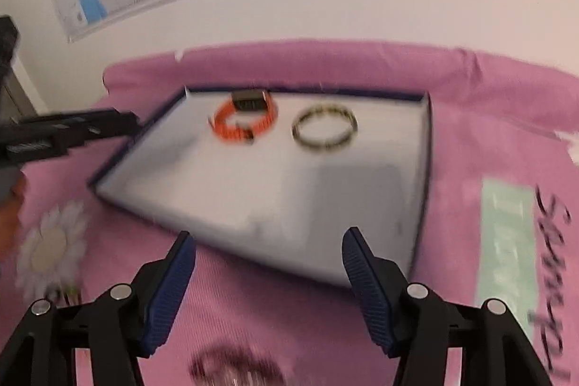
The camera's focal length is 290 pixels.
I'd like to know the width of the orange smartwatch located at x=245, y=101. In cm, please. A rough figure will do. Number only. 7
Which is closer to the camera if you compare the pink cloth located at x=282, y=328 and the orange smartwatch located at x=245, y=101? pink cloth
